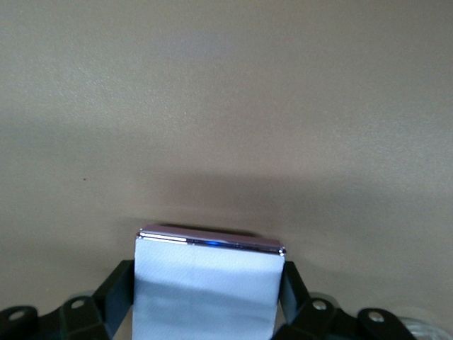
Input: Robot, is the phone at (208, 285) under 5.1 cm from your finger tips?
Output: Yes
